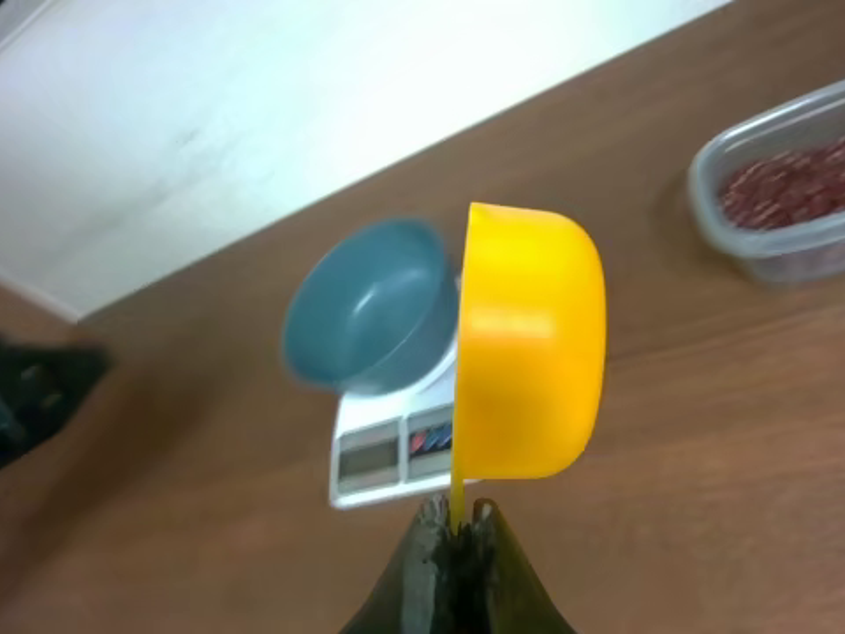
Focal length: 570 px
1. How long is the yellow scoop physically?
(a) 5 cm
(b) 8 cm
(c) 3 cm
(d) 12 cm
a
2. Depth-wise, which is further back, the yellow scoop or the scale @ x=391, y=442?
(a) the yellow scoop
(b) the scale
b
